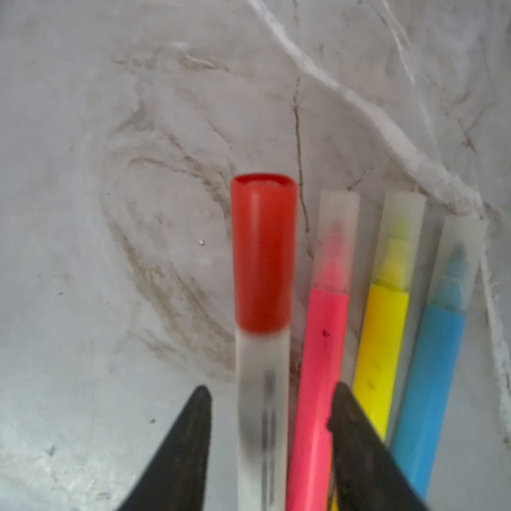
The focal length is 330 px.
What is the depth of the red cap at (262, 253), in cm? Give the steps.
Actual size ≈ 1.8 cm
Edge pixels: (233, 253), (294, 253)
Apparent size = 294 - 233 = 61 px
Distance from the camera = focal length × actual size / apparent size = 330 × 1.8 / 61 = 9.7 cm
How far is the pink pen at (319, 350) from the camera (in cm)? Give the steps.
Actual size ≈ 1.4 cm
Edge pixels: (304, 349), (342, 353)
Apparent size = √((342 - 304)² + (353 - 349)²) = 38 px
Distance from the camera = focal length × actual size / apparent size = 330 × 1.4 / 38 = 12.2 cm
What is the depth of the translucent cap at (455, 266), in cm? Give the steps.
Actual size ≈ 3.7 cm
Edge pixels: (446, 309), (467, 217)
Apparent size = √((467 - 446)² + (309 - 217)²) = 94 px
Distance from the camera = focal length × actual size / apparent size = 330 × 3.7 / 94 = 13.0 cm
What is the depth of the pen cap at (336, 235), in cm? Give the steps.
Actual size ≈ 3.8 cm
Edge pixels: (330, 292), (341, 190)
Apparent size = √((341 - 330)² + (292 - 190)²) = 103 px
Distance from the camera = focal length × actual size / apparent size = 330 × 3.8 / 103 = 12.2 cm
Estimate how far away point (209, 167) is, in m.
0.128
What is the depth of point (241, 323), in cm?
10.6
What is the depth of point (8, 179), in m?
0.117
